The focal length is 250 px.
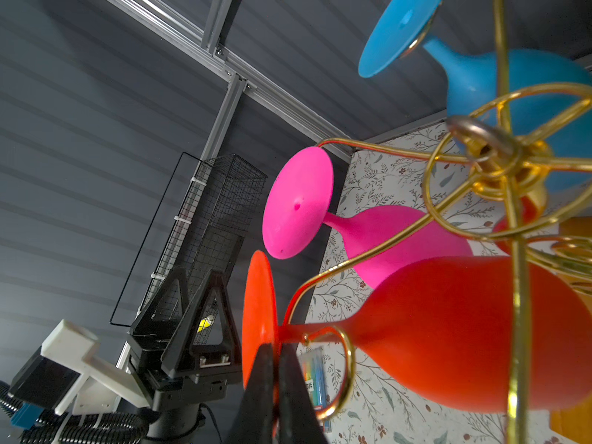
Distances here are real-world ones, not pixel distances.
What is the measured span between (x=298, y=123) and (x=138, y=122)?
0.40 meters

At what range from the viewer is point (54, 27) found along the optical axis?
438 mm

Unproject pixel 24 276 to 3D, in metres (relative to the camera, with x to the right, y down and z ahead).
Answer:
(-0.499, 0.093, 0.422)

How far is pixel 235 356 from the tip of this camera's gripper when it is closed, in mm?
142

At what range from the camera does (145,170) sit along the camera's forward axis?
52.1 centimetres

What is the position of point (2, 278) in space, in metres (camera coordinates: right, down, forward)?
(-0.525, 0.094, 0.407)

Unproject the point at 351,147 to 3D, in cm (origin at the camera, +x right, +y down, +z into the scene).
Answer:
(16.7, -21.5, 77.5)

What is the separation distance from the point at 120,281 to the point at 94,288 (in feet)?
0.15

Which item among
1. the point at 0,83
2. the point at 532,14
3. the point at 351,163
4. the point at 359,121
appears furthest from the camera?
the point at 351,163

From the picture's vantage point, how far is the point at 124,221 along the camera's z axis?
501 mm

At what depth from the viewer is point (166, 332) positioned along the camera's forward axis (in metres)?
0.28

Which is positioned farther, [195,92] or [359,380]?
[195,92]

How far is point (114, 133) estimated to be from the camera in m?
0.49

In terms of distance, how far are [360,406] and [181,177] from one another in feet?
1.85

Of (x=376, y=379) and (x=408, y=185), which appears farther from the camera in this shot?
(x=408, y=185)

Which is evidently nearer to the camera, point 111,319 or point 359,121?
point 111,319

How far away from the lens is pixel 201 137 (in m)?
0.58

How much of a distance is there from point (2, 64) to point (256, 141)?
495mm

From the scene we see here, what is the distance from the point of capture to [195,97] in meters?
0.57

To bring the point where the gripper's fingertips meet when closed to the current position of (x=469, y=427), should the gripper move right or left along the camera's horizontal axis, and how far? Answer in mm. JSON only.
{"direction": "right", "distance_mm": 224}

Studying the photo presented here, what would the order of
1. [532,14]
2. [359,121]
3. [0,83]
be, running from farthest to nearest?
[359,121] → [0,83] → [532,14]

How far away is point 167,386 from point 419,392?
0.19 metres

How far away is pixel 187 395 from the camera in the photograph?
0.657 ft

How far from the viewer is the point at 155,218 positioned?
1.747ft

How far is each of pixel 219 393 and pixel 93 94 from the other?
1.889 ft

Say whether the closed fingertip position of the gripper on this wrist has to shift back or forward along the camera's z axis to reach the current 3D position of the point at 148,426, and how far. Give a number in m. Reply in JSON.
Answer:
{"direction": "forward", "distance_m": 0.110}

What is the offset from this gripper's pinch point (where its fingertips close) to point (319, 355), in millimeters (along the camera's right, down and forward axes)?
(59, 233, 481)
